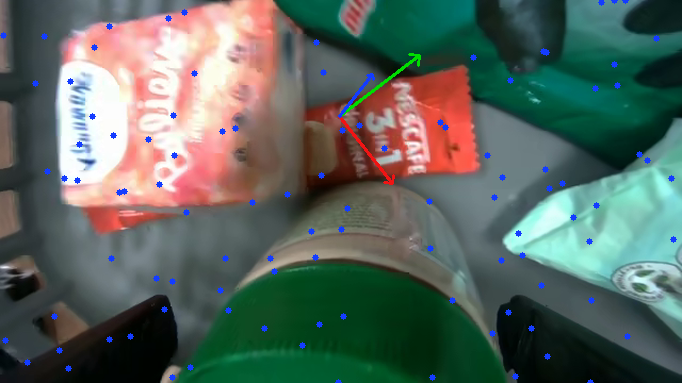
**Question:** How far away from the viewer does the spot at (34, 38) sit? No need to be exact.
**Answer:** It's about 5 in away.

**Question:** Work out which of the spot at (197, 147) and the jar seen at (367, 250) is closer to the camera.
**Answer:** I'd say the jar seen at (367, 250).

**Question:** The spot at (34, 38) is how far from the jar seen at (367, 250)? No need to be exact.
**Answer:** Around 5 in, point to point.

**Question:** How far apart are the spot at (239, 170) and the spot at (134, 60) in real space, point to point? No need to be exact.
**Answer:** Straight line: 2 in.

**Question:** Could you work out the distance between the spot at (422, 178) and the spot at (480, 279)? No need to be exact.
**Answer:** Approximately 2 in.

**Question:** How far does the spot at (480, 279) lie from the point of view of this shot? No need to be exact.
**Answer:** It's about 5 in away.

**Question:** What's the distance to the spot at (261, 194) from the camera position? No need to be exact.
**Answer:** Roughly 4 in from the viewpoint.

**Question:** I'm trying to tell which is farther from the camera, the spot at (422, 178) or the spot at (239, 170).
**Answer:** The spot at (422, 178) is the farther one.

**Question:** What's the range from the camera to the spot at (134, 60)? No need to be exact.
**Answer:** About 4 in.

